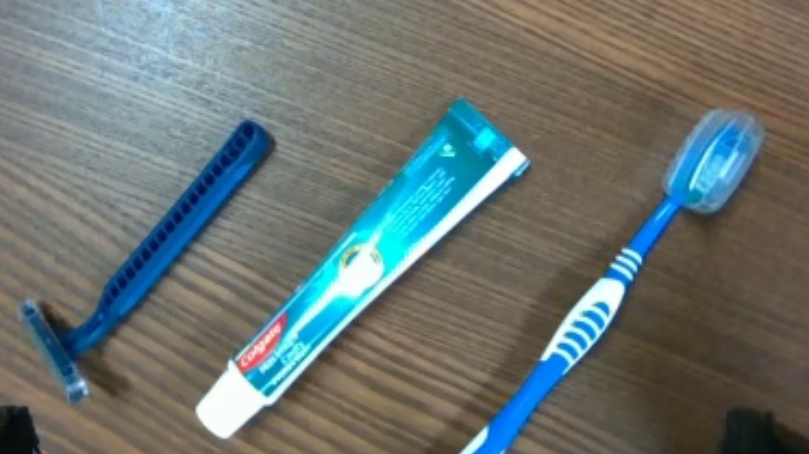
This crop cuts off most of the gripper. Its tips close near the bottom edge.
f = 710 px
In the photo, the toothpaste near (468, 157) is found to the right of the gripper.
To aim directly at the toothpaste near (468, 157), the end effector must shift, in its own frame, down.
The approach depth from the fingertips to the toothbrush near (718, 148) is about 149 mm.
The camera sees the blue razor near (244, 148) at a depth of 251 mm.
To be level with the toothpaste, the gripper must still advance 159 mm.
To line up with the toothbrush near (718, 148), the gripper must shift right.
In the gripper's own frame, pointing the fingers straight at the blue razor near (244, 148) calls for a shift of 47 mm left and 24 mm down.
